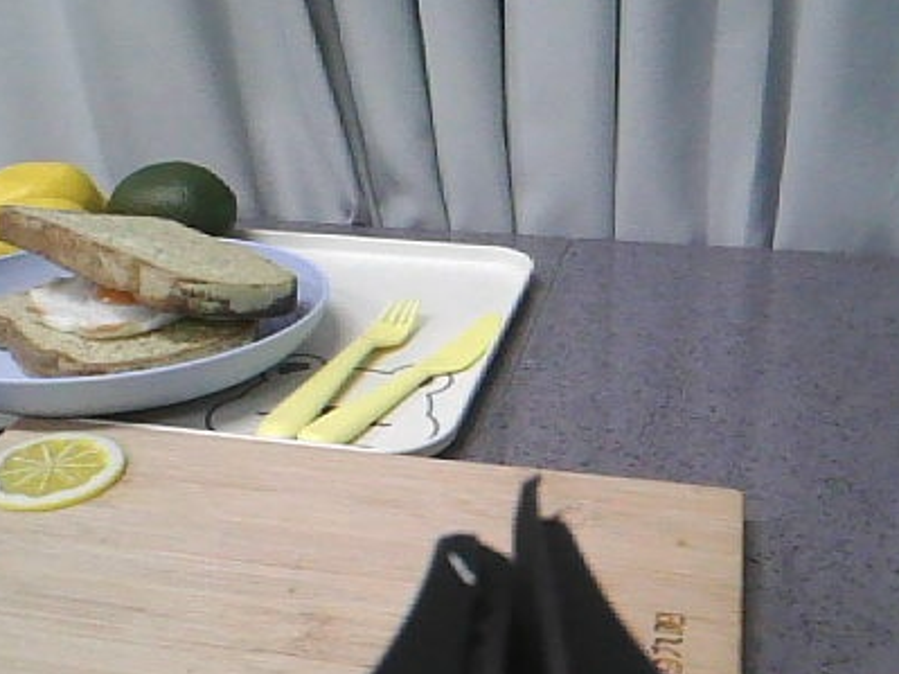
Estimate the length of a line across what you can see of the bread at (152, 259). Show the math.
Physical span: about 16.2 cm
Endpoints: (3, 205), (289, 309)
Span in pixels = sqrt((289 - 3)^2 + (309 - 205)^2) = 304 px
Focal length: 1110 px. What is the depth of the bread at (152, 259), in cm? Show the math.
Depth = focal length * physical span / span in pixels = 1110 * 16.2 / 304 = 59.2 cm
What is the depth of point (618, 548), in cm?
41.8
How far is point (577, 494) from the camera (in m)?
0.45
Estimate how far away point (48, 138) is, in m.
0.85
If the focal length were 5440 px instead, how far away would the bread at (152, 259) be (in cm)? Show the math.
Depth = focal length * physical span / span in pixels = 5440 * 16.2 / 304 = 289.9 cm
